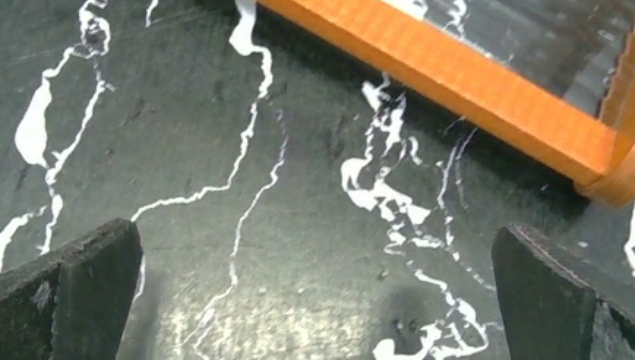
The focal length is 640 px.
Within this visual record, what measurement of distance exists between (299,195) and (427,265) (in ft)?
0.149

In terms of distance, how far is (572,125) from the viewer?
19.2 centimetres

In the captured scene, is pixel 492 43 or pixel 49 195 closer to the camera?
pixel 49 195

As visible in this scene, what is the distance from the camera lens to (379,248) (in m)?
0.196

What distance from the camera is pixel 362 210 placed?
19.9cm

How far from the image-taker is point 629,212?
0.213 m

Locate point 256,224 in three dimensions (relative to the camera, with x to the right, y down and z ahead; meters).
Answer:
(-0.018, 0.013, 0.193)

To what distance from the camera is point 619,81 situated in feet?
0.720

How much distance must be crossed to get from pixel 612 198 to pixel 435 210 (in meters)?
0.054

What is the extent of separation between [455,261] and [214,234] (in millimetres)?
75

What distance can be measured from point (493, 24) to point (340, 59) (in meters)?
0.060

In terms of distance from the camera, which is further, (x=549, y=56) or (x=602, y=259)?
(x=549, y=56)

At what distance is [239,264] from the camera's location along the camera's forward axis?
0.619 feet

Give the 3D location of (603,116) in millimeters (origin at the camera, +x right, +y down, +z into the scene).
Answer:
(100, -22, 215)

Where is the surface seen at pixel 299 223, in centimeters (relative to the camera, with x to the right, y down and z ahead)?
(-0.5, 1.3, 19.5)

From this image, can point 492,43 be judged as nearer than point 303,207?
No

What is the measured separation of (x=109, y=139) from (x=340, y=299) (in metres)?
0.085

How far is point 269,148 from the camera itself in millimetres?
202

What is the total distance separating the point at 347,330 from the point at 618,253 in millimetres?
96

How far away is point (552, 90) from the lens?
0.728 ft

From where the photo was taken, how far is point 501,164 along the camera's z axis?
0.212m
